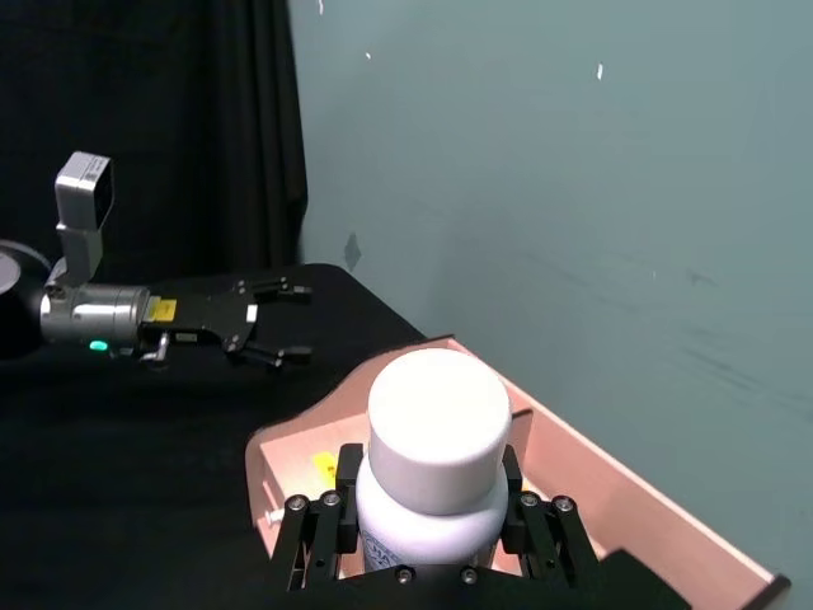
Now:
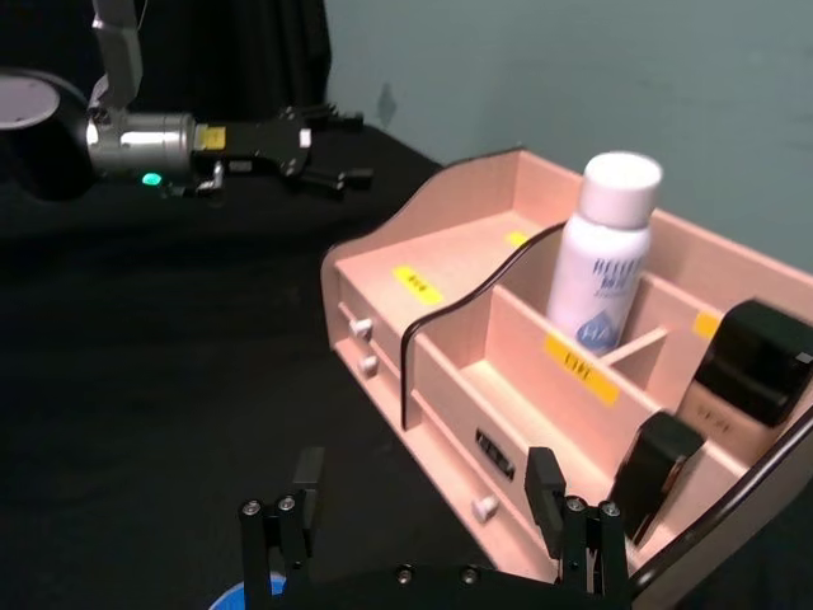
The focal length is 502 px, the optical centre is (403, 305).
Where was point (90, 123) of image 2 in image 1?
[45, 297]
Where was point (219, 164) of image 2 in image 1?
[165, 336]
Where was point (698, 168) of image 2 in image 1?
[613, 360]
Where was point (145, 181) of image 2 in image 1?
[92, 346]
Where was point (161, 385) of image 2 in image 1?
[69, 562]
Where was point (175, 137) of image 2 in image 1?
[126, 310]
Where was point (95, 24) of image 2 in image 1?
[59, 227]
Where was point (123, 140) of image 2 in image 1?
[76, 311]
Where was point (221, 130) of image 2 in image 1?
[173, 303]
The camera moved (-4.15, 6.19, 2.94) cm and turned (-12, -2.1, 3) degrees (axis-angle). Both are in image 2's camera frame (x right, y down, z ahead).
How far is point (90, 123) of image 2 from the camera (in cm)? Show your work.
Match in image 1: (45, 297)
Lens distortion: small
Without the rotation = (45, 297) rotated by (12, 2.1, -3) degrees = (62, 210)
Shift in y = 210 - 123 = 87 px
Pixels from centre = 210 - 305 = -95 px
Depth = (focal length * move down - pixels from centre * move ahead) / shift = (502 * 6.19 - (-95) * 2.94) / 87 = (3107.38 - (-279.3)) / 87 = 3386.68 / 87 = 38.9 cm
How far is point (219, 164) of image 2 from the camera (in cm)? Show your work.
Match in image 1: (165, 336)
Lens distortion: small
Without the rotation = (165, 336) rotated by (12, 2.1, -3) degrees = (185, 243)
Shift in y = 243 - 164 = 79 px
Pixels from centre = 243 - 305 = -62 px
Depth = (focal length * move down - pixels from centre * move ahead) / shift = (502 * 6.19 - (-62) * 2.94) / 79 = (3107.38 - (-182.28)) / 79 = 3289.66 / 79 = 41.6 cm
